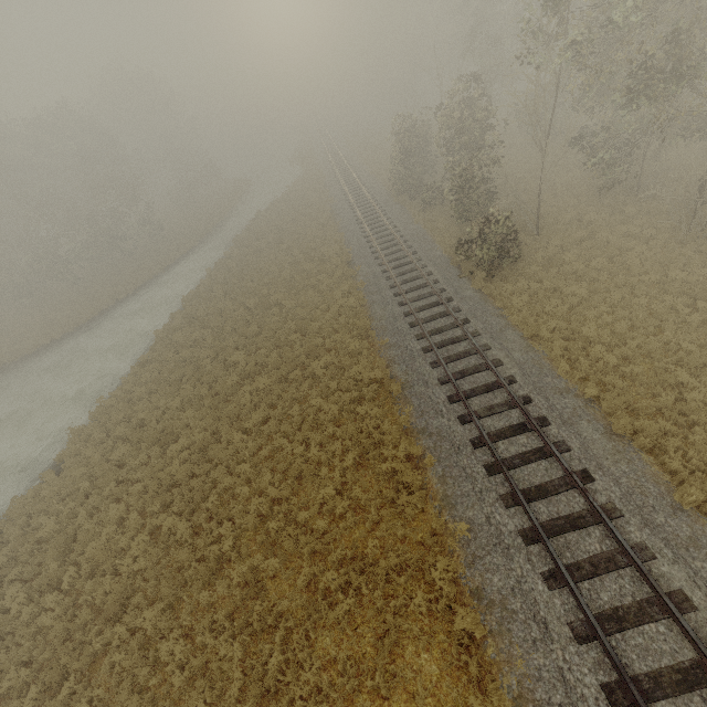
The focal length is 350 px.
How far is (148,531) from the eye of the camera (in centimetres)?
1299

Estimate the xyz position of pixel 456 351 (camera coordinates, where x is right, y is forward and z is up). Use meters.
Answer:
(4.26, 14.59, 0.07)

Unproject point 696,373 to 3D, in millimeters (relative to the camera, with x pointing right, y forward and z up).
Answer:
(11060, 11398, -659)

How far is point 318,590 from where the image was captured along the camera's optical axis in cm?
970

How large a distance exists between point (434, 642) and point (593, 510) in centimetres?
510

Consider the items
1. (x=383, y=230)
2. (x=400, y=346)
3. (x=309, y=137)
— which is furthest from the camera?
(x=309, y=137)

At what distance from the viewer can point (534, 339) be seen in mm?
14547

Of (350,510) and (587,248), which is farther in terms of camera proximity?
(587,248)

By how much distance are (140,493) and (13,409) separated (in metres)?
17.0

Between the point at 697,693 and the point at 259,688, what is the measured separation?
896 cm

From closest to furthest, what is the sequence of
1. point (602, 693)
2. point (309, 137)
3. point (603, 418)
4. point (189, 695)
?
1. point (602, 693)
2. point (189, 695)
3. point (603, 418)
4. point (309, 137)

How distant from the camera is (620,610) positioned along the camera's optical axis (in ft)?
24.5

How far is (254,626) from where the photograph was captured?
931 cm

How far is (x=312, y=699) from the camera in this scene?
26.6ft

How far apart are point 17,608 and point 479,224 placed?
23.6 meters

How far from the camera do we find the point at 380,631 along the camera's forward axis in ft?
28.6

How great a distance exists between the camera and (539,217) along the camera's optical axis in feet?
70.8

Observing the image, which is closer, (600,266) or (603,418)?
(603,418)

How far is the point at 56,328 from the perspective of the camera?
102 feet

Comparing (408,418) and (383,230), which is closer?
(408,418)

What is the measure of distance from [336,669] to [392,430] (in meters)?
6.68
